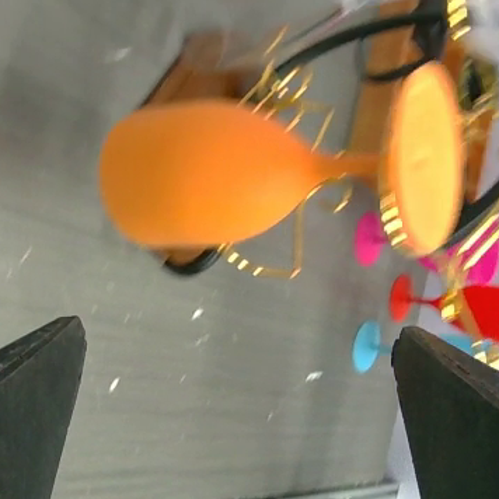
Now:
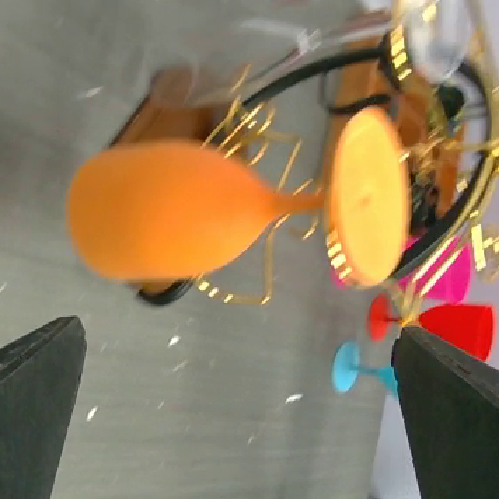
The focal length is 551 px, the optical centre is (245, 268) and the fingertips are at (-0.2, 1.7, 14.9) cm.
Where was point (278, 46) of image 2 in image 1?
[319, 6]
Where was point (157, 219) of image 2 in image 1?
[196, 180]
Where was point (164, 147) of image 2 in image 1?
[200, 106]
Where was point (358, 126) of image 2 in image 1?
[417, 84]
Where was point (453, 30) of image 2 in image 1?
out of view
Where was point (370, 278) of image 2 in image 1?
[425, 245]
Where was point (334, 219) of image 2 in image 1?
[392, 181]
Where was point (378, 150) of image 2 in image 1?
[435, 111]
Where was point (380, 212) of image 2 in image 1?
[435, 177]
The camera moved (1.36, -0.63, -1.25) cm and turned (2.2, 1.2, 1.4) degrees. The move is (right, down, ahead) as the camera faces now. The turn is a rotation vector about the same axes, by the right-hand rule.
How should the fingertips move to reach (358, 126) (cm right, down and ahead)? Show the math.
Match in image 1: (417, 84)
Lens distortion: small
Corrected for the turn = (417, 84) rotated by (-2.2, -1.2, -1.4) degrees = (398, 104)
Parallax in x = 398 − 358 = 40 px
Pixels from centre = 398 − 245 = 153 px
Depth = (focal length × move right − pixels from centre × move ahead) / parallax = (551 × 1.36 − 153 × (-1.25)) / 40 = (749.36 − (-191.25)) / 40 = 940.61 / 40 = 23.5 cm
Right of the camera = (x − centre x) × depth / focal length = (358 − 245) × 23.5 / 551 = 4.8 cm
Down from the camera = (y − centre y) × depth / focal length = (126 − 268) × 23.5 / 551 = -6.1 cm
Offset = (right, down, depth) − fingertips = (4.8, -6.1, 23.5) − (-0.2, 1.7, 14.9) = (5.0, -7.8, 8.6) cm
Is that point where the fingertips would close? no
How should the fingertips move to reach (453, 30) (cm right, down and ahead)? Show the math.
Match in image 1: out of view, so can't triangulate
Depth by eye ≈ 30.7 cm
Right of the camera ≈ 11.7 cm
Down from the camera ≈ -13.5 cm
Offset = (right, down, depth) − fingertips = (11.7, -13.5, 30.7) − (-0.2, 1.7, 14.9) = (11.9, -15.2, 15.8) cm
Is that point where the fingertips would close? no
